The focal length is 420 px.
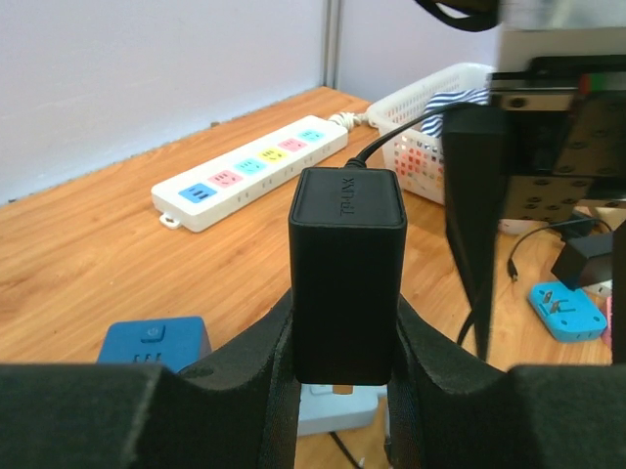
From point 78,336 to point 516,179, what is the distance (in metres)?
0.37

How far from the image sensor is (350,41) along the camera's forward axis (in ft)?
2.84

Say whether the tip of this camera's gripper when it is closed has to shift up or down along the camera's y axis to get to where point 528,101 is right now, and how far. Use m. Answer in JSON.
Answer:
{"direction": "up", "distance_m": 0.064}

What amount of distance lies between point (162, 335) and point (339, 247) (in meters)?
0.21

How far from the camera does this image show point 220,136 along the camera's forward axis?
686mm

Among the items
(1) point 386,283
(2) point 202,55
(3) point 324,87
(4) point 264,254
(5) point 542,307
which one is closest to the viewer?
(1) point 386,283

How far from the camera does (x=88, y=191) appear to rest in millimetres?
547

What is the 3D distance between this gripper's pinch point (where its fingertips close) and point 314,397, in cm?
18.4

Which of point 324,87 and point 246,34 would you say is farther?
point 324,87

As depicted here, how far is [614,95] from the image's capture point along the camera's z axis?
0.12 metres

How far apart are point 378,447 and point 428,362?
0.26 metres

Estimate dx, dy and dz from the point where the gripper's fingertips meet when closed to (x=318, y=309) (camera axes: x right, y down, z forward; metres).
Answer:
(-0.011, -0.002, -0.047)

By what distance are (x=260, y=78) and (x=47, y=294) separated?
0.53 meters

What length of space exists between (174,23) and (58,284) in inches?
15.95

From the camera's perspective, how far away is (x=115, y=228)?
1.625 ft

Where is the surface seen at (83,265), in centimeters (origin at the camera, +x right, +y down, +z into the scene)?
(-23.1, 3.1, 44.6)

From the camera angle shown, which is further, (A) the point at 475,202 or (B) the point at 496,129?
(A) the point at 475,202

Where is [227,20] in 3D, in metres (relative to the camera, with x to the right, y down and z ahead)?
(-0.135, -0.342, 0.686)

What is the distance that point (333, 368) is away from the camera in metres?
0.11

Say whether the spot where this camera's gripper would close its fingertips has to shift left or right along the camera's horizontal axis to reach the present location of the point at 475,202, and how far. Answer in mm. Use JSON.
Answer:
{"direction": "right", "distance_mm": 49}

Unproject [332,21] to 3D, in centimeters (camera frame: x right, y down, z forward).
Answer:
(4.0, -43.2, 85.4)

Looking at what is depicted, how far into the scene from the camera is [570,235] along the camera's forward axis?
497 mm

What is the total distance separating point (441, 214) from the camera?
536 mm

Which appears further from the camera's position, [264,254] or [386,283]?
[264,254]

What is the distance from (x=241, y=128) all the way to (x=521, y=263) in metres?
0.48

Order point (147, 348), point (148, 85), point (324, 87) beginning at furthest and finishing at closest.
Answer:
point (324, 87) > point (148, 85) > point (147, 348)

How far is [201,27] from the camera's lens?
0.66 m
